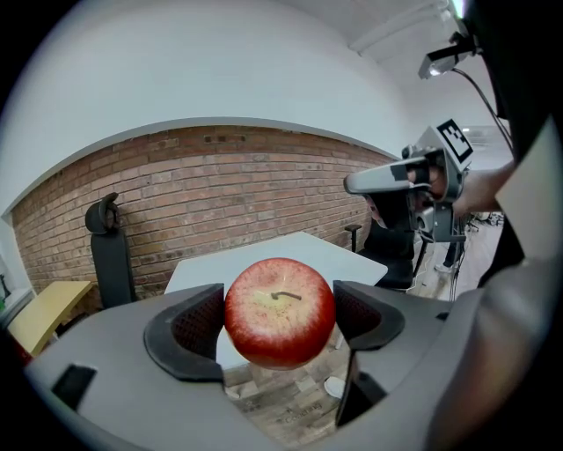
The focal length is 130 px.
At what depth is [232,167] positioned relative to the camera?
0.656 m

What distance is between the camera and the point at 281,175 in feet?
2.595

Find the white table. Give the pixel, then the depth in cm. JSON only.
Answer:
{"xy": [334, 256], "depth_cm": 54.0}

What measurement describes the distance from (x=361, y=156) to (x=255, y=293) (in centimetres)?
153.2

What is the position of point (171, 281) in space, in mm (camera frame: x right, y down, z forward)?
(-449, 239, 427)

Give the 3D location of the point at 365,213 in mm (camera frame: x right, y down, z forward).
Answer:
(923, -105, 1297)

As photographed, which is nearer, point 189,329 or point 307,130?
point 189,329

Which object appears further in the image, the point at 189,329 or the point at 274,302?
the point at 274,302

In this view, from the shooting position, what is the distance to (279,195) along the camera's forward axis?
2.641ft

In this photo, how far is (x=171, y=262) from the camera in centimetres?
57.8

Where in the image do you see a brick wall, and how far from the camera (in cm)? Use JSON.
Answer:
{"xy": [221, 185], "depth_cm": 64.7}

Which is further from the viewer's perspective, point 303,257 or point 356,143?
point 356,143

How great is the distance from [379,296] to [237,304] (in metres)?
0.092

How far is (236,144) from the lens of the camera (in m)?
0.637

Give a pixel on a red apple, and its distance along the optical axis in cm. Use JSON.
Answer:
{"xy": [279, 309], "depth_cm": 7.7}

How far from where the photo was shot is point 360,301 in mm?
68

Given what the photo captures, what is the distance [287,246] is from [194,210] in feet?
1.698

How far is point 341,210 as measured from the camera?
1.094 metres

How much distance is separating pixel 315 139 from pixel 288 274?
1.027 meters

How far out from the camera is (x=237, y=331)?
6.9cm
